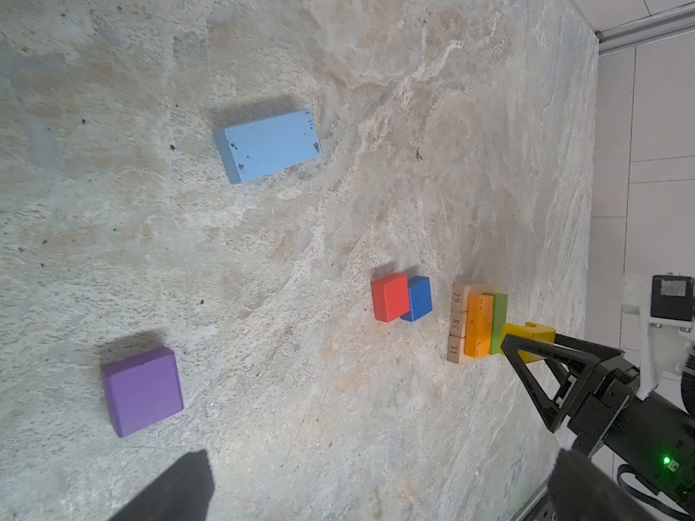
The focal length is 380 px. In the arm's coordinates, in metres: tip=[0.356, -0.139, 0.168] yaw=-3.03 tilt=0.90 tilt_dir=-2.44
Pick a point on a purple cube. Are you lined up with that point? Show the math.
Purple cube: pixel (140, 380)
Where the gripper would land if it went straight down: (171, 357)
Error right in the picture ≈ -0.014 m
Error up in the picture ≈ -0.007 m
Picture right, in the arm's axes = (cos(yaw), sin(yaw)) = (cos(-3.03), sin(-3.03)) = (-0.994, -0.111)
Picture up, in the arm's axes = (-sin(yaw), cos(yaw)) = (0.111, -0.994)
Move = error right × picture right + error up × picture up = -0.014 × (-0.994, -0.111) + (-0.007) × (0.111, -0.994) = (0.013, 0.009) m
New position = tip + move = (0.356, -0.139) + (0.013, 0.009) = (0.369, -0.130) m
Length of the move = √(0.013² + 0.009²) = 0.016 m
Lined up (within 0.02 m)? 0.016 < 0.02, so yes
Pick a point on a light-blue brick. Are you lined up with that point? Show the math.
Light-blue brick: pixel (261, 147)
Where the gripper would land if it went straight down: (171, 357)
Error right in the picture ≈ 0.047 m
Error up in the picture ≈ 0.105 m
Picture right, in the arm's axes = (cos(yaw), sin(yaw)) = (cos(-3.03), sin(-3.03)) = (-0.994, -0.111)
Picture up, in the arm's axes = (-sin(yaw), cos(yaw)) = (0.111, -0.994)
Move = error right × picture right + error up × picture up = 0.047 × (-0.994, -0.111) + 0.105 × (0.111, -0.994) = (-0.035, -0.110) m
New position = tip + move = (0.356, -0.139) + (-0.035, -0.110) = (0.321, -0.249) m
Length of the move = √((-0.035)² + (-0.110)²) = 0.115 m
Lined up (within 0.02 m)? 0.115 ≥ 0.02, so no
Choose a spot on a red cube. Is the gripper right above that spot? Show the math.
Red cube: pixel (391, 288)
Where the gripper would land if it went straight down: (171, 357)
Error right in the picture ≈ 0.162 m
Error up in the picture ≈ 0.020 m
Picture right, in the arm's axes = (cos(yaw), sin(yaw)) = (cos(-3.03), sin(-3.03)) = (-0.994, -0.111)
Picture up, in the arm's axes = (-sin(yaw), cos(yaw)) = (0.111, -0.994)
Move = error right × picture right + error up × picture up = 0.162 × (-0.994, -0.111) + 0.020 × (0.111, -0.994) = (-0.159, -0.038) m
New position = tip + move = (0.356, -0.139) + (-0.159, -0.038) = (0.197, -0.177) m
Length of the move = √((-0.159)² + (-0.038)²) = 0.163 m
Lined up (within 0.02 m)? 0.163 ≥ 0.02, so no
